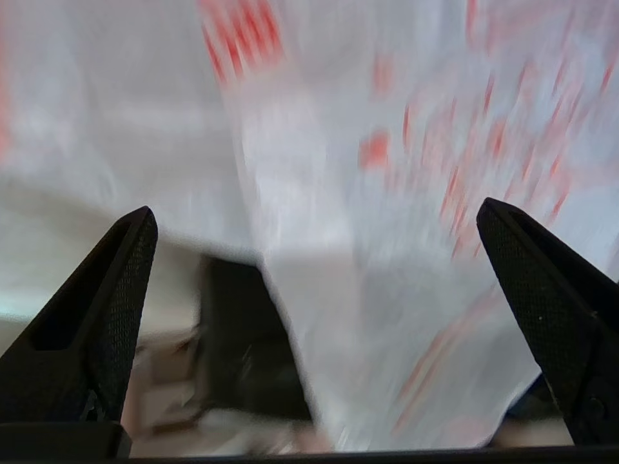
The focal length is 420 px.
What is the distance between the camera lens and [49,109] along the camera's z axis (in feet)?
1.008

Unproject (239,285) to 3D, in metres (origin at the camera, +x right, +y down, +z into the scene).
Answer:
(-0.085, 0.064, 0.493)

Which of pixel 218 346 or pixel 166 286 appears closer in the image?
pixel 218 346

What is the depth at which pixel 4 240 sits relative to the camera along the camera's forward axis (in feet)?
1.595

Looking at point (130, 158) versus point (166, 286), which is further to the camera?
point (166, 286)

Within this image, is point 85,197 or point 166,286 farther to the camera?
point 166,286

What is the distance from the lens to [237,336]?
45.2 centimetres

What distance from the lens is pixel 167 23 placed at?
254 millimetres

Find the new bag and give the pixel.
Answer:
(361, 162)

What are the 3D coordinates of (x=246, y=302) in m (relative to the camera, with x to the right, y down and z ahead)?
(-0.073, 0.081, 0.471)

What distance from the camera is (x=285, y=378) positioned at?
1.292 feet

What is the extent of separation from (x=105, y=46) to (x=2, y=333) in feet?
2.418

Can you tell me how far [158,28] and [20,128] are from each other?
0.522 feet

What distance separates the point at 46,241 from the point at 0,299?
272 millimetres

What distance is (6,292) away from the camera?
2.107 ft

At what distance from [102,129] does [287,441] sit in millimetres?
321

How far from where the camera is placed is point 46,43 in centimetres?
25.4

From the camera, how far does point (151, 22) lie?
0.251m
